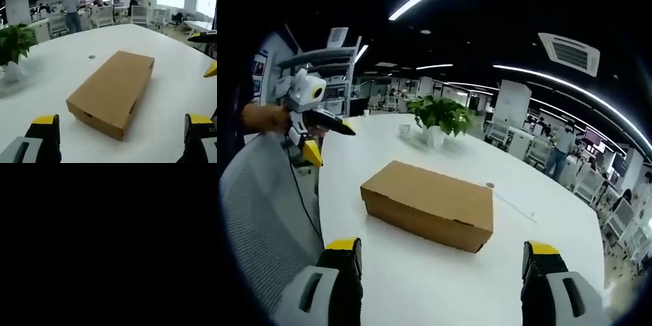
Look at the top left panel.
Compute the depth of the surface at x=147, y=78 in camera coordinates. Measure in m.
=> Roughly 0.335 m from the viewpoint.
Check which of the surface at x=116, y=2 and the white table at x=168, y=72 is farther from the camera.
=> The surface at x=116, y=2 lies farther out.
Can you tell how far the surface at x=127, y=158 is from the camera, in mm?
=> Estimated at 228 mm.
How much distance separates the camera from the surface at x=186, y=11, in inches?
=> The depth is 128.6 in.
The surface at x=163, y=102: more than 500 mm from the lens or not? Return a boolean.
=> False
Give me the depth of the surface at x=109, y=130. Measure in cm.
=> Its depth is about 24.2 cm.
